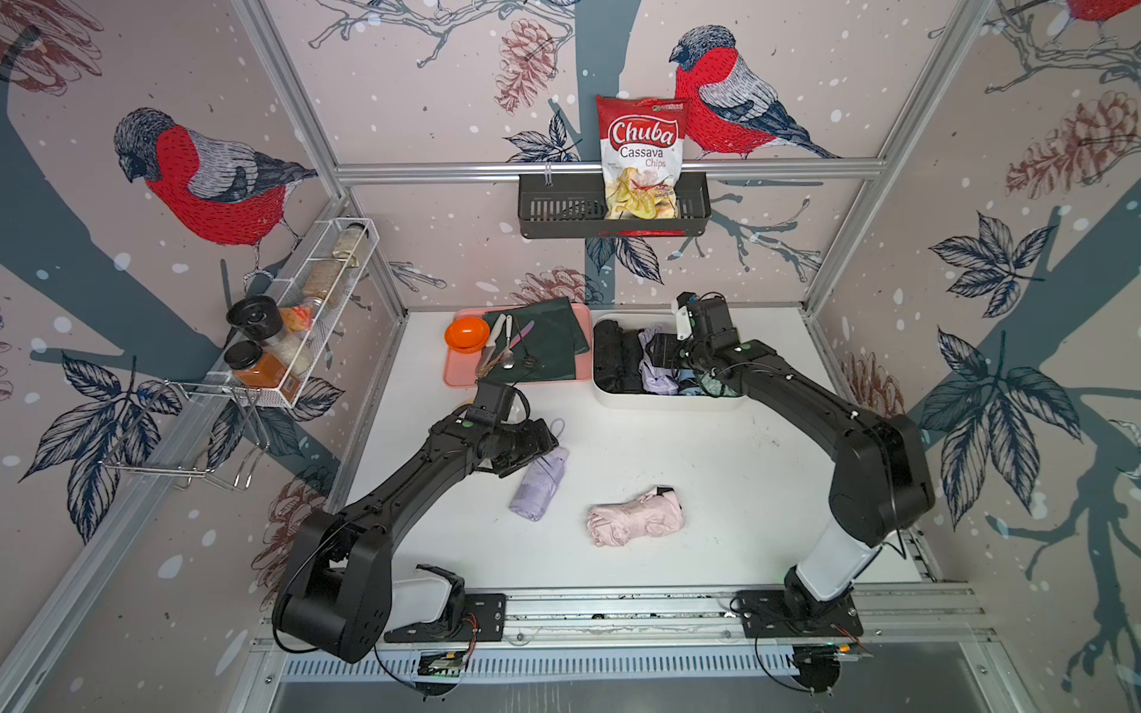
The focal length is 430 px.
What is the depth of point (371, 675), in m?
0.705
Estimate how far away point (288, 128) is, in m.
0.842
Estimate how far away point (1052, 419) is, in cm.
63.3
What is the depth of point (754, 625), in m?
0.733
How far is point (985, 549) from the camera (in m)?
0.745
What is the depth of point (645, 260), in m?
1.195
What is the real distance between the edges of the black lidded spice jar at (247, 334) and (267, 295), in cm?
6.1
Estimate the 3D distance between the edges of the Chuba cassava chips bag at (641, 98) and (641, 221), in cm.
23.2
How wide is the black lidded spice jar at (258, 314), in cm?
7.4
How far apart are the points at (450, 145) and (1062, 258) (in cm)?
105.6
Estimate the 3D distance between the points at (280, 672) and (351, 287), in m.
0.665
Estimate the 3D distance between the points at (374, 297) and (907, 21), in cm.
128.6
